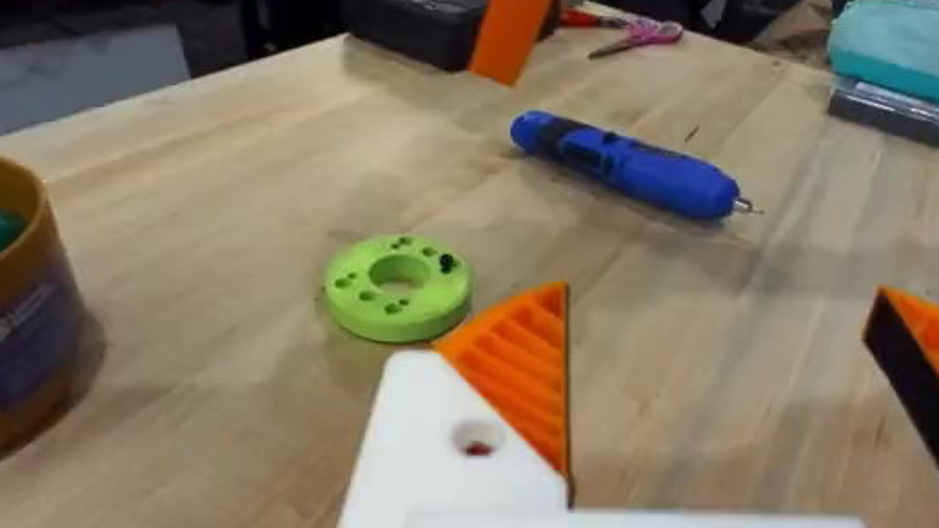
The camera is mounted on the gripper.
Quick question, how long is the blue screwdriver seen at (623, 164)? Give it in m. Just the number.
0.218
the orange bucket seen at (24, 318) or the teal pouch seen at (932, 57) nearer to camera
orange bucket
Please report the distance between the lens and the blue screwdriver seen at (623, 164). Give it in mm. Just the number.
540
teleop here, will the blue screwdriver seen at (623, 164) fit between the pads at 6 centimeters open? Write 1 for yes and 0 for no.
1
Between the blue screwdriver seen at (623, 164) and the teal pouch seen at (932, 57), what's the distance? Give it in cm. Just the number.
44.3
